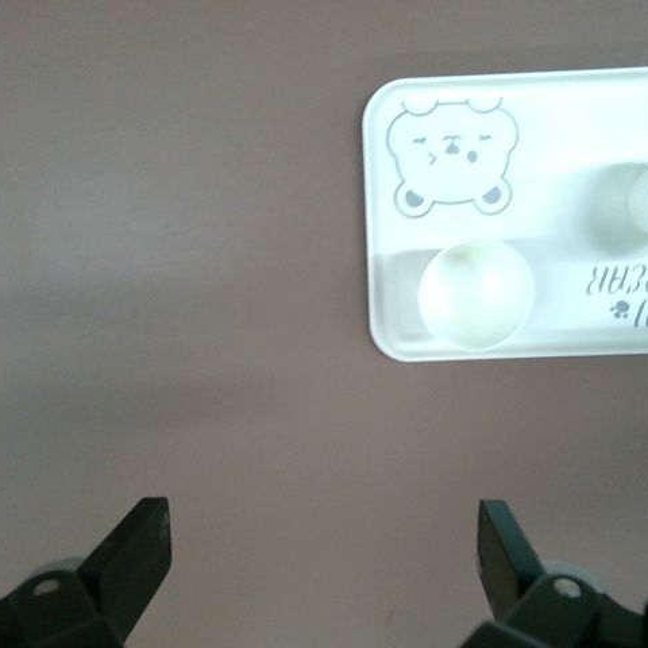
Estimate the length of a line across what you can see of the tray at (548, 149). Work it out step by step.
True span: about 22.4 cm
Opposite edges: (565, 72), (575, 354)
Span in pixels = sqrt((575 - 565)^2 + (354 - 72)^2) = 282 px
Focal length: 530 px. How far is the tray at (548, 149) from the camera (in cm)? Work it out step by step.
Depth = focal length * true span / span in pixels = 530 * 22.4 / 282 = 42.1 cm
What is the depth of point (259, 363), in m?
0.45
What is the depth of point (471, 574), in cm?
48.3
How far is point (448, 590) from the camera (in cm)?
48.7
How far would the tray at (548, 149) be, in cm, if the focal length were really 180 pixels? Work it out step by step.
Depth = focal length * true span / span in pixels = 180 * 22.4 / 282 = 14.3 cm
